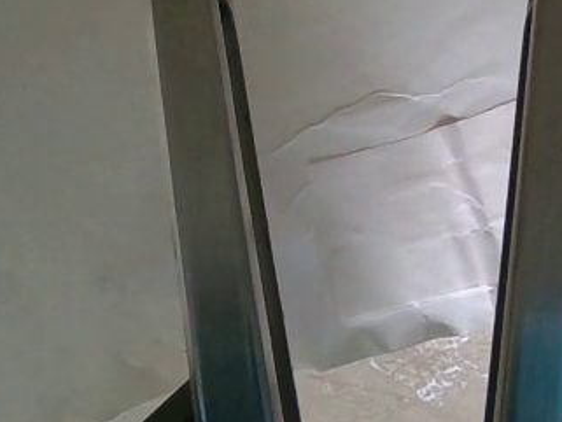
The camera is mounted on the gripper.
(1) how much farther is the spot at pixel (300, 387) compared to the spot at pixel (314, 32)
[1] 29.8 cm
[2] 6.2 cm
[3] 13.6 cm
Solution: 2
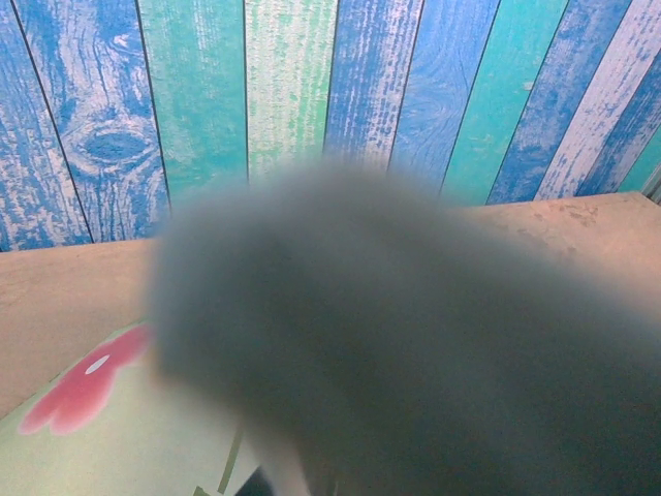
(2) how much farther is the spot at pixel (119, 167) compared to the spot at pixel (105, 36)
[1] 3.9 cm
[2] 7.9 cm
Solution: 2
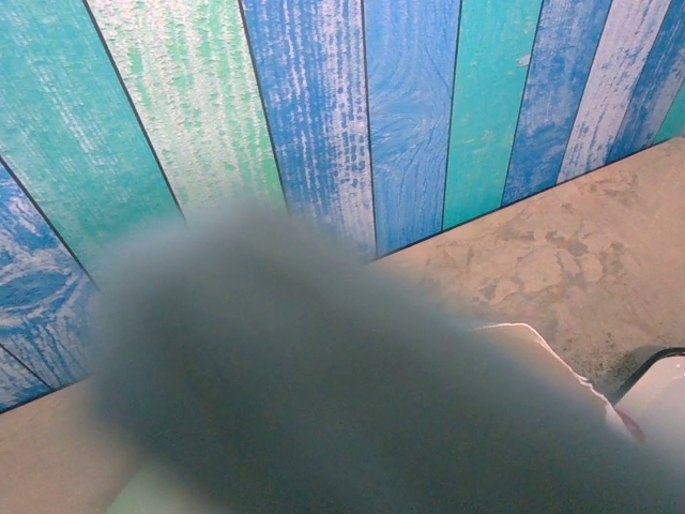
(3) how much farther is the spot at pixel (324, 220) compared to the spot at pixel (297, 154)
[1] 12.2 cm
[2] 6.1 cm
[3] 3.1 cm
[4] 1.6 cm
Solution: 2
